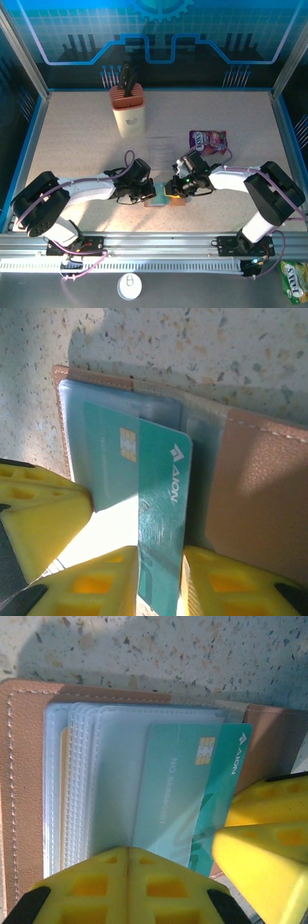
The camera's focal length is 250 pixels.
- From the wrist camera, does the card holder seen at column 15, row 808 show up left or right of the gripper?
= left
- Where do I need to move, side to side and up and down, to be pointing at the orange-edged card seen at column 64, row 770? (in inches) Positive means left and up.
= (+0.7, +1.6)
- To aim at the card holder seen at column 15, row 808, must I shift up or down in what my camera sees?
= up
